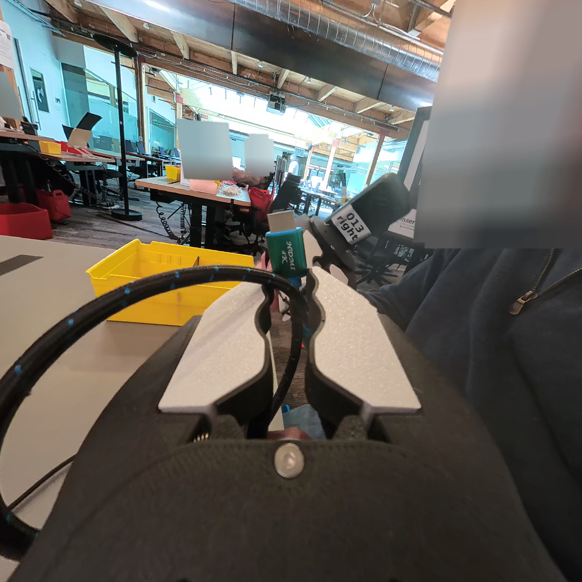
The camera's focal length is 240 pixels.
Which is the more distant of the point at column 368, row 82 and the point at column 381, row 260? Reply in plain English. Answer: The point at column 368, row 82, it's more distant.
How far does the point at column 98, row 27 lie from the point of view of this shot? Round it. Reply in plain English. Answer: I'd say 5.0m.
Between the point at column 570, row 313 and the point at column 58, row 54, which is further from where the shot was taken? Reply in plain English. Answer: The point at column 58, row 54 sits farther back.
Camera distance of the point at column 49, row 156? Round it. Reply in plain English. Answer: The camera is 2.3m from the point at column 49, row 156.
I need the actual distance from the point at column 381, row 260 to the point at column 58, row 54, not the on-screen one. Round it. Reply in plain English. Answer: About 7.6m.
